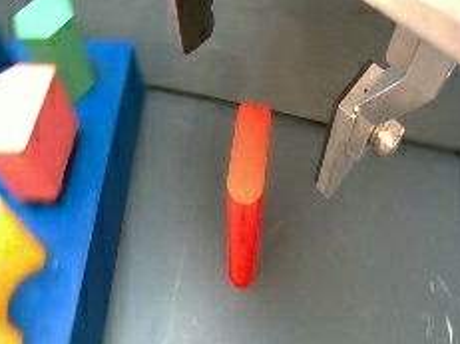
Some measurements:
What's the actual width across the red block seen at (249, 152) (inches)? Return JSON. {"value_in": 0.7}
Give me the range from the camera to the blue board seen at (60, 311). Use inches. Return JSON. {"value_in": 7.2}
How much distance separates the camera from the red block seen at (249, 152) (inches)? Return JSON. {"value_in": 6.9}
